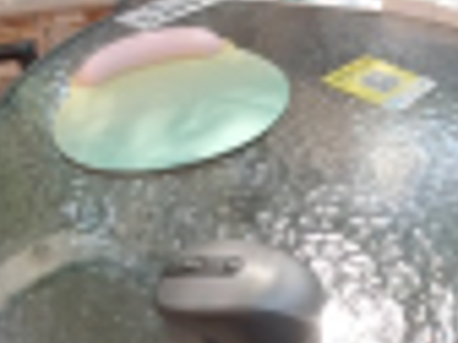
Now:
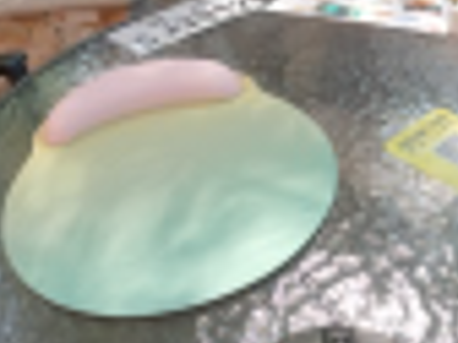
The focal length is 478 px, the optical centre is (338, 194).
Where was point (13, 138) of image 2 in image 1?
[47, 89]
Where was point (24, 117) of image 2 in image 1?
[52, 76]
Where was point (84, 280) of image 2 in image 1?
[120, 155]
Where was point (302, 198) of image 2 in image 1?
[265, 107]
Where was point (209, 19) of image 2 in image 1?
[196, 4]
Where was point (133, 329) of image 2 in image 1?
[153, 178]
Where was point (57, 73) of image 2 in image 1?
[78, 45]
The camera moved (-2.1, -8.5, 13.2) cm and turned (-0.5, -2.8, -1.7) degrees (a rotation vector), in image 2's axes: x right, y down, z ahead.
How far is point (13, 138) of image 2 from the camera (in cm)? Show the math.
Same point in image 1: (47, 89)
Lens distortion: too large to triangulate
Estimated depth: about 32.6 cm
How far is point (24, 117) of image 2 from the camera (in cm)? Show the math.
Same point in image 1: (52, 76)
Lens distortion: too large to triangulate
Estimated depth: about 34.9 cm
